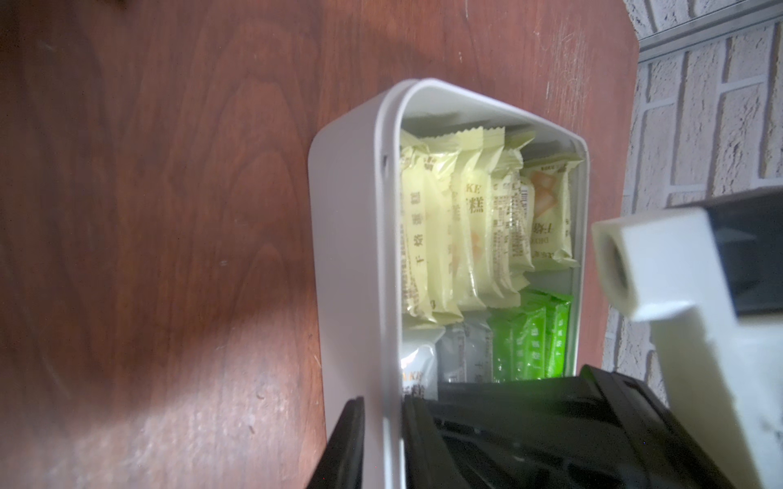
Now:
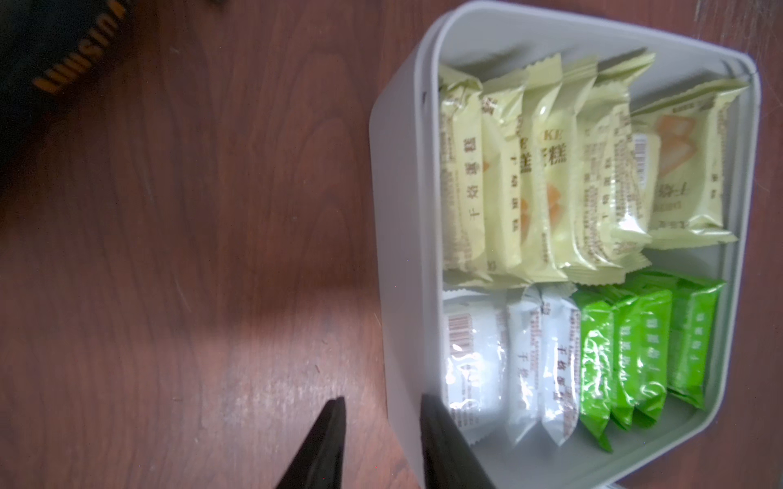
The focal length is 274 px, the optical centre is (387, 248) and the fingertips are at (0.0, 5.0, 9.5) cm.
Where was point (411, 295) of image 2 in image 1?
[371, 344]
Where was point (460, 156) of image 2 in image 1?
[408, 208]
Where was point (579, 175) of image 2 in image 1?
[491, 222]
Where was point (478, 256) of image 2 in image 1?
[423, 299]
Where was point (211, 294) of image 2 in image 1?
[104, 367]
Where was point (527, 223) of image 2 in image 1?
[457, 264]
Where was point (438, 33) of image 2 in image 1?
[399, 102]
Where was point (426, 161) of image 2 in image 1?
[387, 221]
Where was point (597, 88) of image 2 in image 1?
[503, 153]
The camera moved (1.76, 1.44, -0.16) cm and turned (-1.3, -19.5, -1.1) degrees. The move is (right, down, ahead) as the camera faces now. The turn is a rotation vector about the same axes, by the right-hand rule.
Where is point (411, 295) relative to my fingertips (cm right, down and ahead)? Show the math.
Same point in image 1: (371, 344)
Lens distortion: small
Without the rotation = (371, 344) rotated by (1.3, 19.5, 1.1) degrees = (464, 341)
Disparity in x = 464 - 411 = 53 px
Pixels from centre = 464 - 387 = 77 px
Depth = (focal length * move right - pixels from centre * move ahead) / disparity = (274 * 1.76 - 77 * (-0.16)) / 53 = (482.24 - (-12.32)) / 53 = 494.56 / 53 = 9.3 cm
Right of the camera = (x - centre x) * depth / focal length = (411 - 387) * 9.3 / 274 = 0.8 cm
Down from the camera = (y - centre y) * depth / focal length = (295 - 248) * 9.3 / 274 = 1.6 cm
From the fingertips = (right, down, depth) - fingertips = (0.8, 1.6, 9.3) - (0.0, 5.0, 9.5) = (0.8, -3.4, -0.2) cm
If I closed now, would that point be between the fingertips? no
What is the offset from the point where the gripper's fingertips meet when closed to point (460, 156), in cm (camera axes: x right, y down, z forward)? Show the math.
Same point in image 1: (408, 208)
Lens distortion: small
Without the rotation = (408, 208) rotated by (1.3, 19.5, 1.1) degrees = (510, 199)
Disparity in x = 510 - 460 = 50 px
Pixels from centre = 510 - 387 = 123 px
Depth = (focal length * move right - pixels from centre * move ahead) / disparity = (274 * 1.76 - 123 * (-0.16)) / 50 = (482.24 - (-19.68)) / 50 = 501.92 / 50 = 10.0 cm
Right of the camera: about 2.7 cm
Down from the camera: about -3.2 cm
From the fingertips = (right, down, depth) - fingertips = (2.7, -3.2, 10.0) - (0.0, 5.0, 9.5) = (2.7, -8.2, 0.5) cm
If I closed now, would that point be between the fingertips? no
